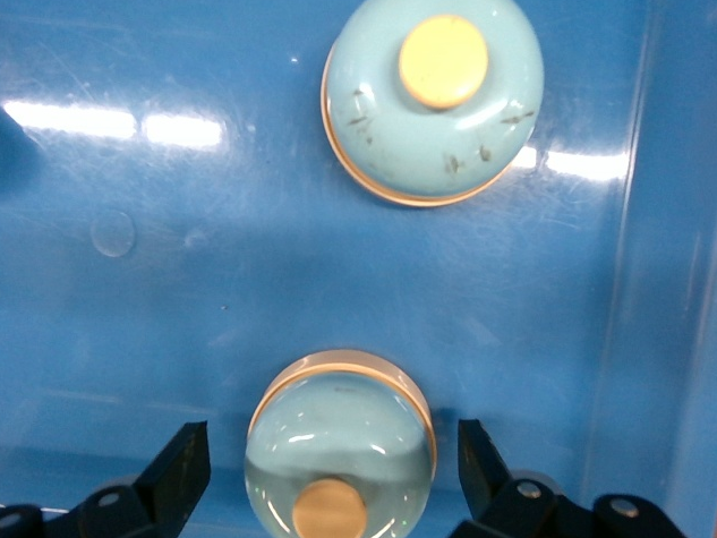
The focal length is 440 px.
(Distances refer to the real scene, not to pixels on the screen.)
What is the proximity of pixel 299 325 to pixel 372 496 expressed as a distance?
60 mm

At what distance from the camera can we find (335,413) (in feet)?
0.41

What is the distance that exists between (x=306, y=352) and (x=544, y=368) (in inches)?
3.26

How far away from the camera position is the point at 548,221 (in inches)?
5.67

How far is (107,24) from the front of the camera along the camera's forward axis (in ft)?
0.47

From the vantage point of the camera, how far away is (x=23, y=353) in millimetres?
160

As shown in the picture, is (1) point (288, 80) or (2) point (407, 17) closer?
(2) point (407, 17)

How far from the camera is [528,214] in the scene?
144mm

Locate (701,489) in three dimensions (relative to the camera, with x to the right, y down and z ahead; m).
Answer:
(0.097, 0.063, 0.123)

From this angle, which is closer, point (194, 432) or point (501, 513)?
point (501, 513)

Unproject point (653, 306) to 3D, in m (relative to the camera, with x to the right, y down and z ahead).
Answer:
(0.089, 0.011, 0.131)

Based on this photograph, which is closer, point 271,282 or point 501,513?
point 501,513

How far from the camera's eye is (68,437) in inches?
6.43

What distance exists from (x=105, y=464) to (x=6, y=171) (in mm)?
112

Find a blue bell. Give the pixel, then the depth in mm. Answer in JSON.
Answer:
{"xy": [340, 445], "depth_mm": 120}

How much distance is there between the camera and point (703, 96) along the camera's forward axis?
119 millimetres

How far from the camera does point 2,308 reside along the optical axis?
0.518 feet

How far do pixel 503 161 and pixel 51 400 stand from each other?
0.18 m
